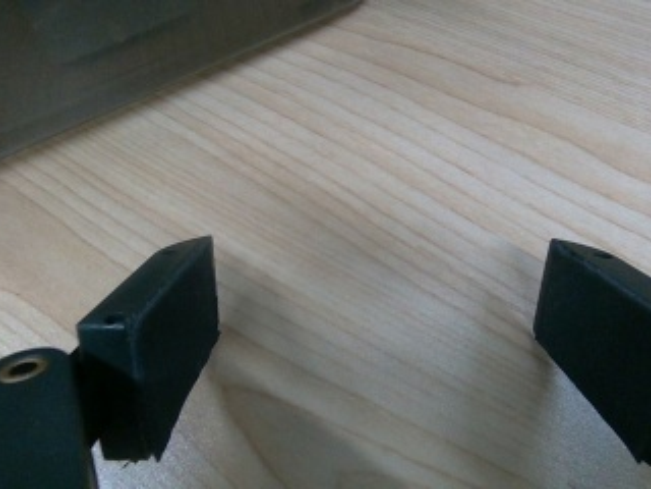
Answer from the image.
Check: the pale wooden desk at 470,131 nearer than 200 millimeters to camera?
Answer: yes
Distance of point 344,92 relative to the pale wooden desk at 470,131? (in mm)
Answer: About 42 millimeters.
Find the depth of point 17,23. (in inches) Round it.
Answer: Its depth is about 5 inches.
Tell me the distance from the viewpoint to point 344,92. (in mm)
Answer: Maybe 144 millimeters.
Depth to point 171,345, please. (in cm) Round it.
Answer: It's 7 centimeters away.
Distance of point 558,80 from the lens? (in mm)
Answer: Approximately 146 millimeters.
